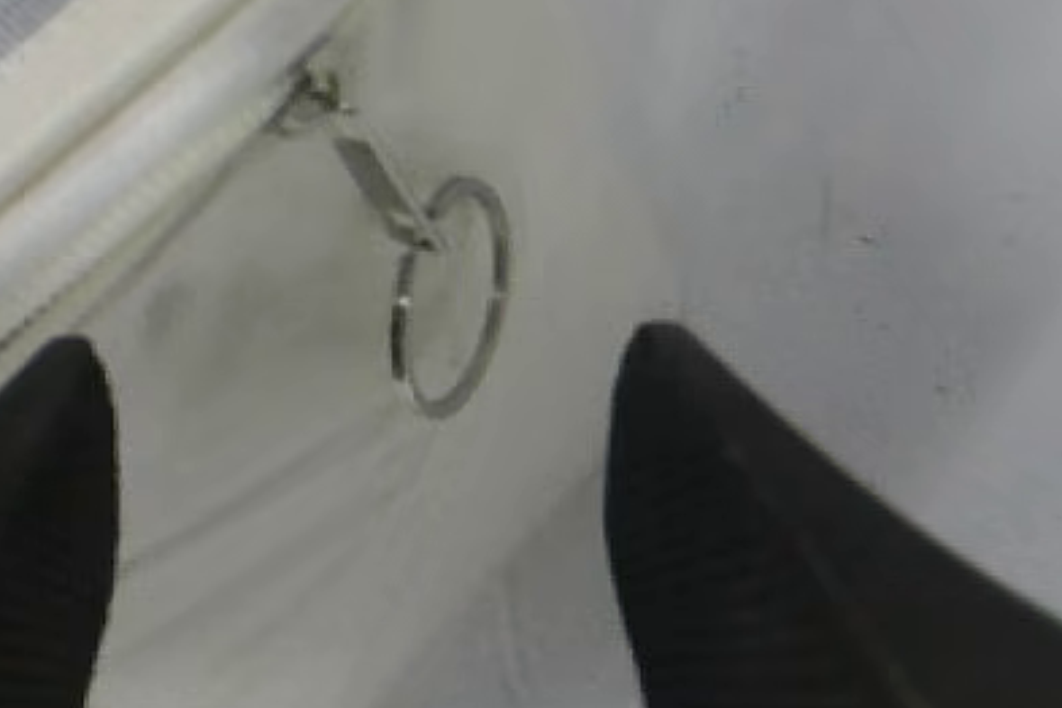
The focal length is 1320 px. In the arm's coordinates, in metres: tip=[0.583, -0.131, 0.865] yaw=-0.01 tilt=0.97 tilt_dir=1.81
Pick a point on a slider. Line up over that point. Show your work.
Slider: at (306, 95)
Spot straight below the gripper: (596, 638)
Gap right in the image ≈ -0.009 m
Gap up in the image ≈ 0.045 m
Image right, in the arm's axes = (cos(yaw), sin(yaw)) = (cos(-0.01), sin(-0.01)) = (1.000, -0.010)
Image up, in the arm's axes = (-sin(yaw), cos(yaw)) = (0.010, 1.000)
Move = gap right * image right + gap up * image up = -0.009 * (1.000, -0.010) + 0.045 * (0.010, 1.000) = (-0.009, 0.045) m
Target = tip + move = (0.583, -0.131) + (-0.009, 0.045) = (0.574, -0.086) m
Length of the move = sqrt((-0.009)^2 + 0.045^2) = 0.046 m
Already lined up (within 0.02 m)? 0.046 >= 0.02, so no
